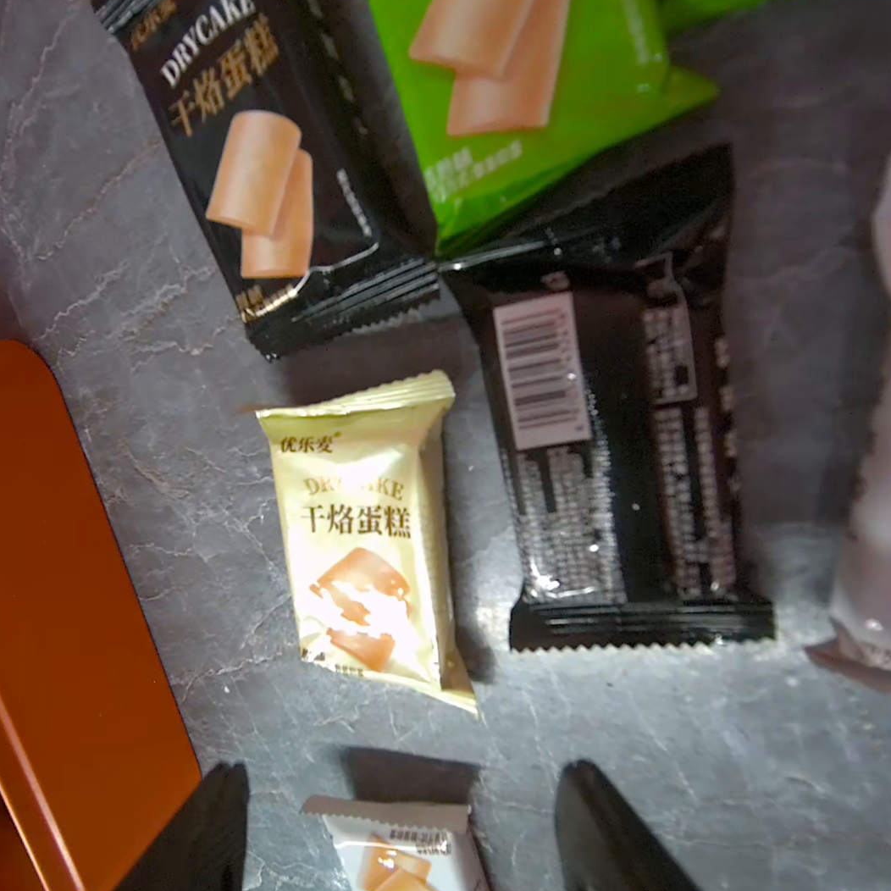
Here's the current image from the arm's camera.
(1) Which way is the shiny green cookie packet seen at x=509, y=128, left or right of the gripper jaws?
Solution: right
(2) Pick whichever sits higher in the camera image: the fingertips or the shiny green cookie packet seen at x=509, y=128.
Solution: the shiny green cookie packet seen at x=509, y=128
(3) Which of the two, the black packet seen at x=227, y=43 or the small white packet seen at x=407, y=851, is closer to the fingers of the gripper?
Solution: small white packet
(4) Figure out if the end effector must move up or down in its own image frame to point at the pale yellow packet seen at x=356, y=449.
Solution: up
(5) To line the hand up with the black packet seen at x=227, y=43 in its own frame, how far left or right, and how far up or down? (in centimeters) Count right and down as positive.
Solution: -3.5, -11.0
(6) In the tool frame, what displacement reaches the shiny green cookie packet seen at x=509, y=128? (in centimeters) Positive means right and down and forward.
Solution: 1.9, -9.4, 5.4
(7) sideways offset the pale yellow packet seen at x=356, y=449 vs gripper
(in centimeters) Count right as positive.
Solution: -1.0
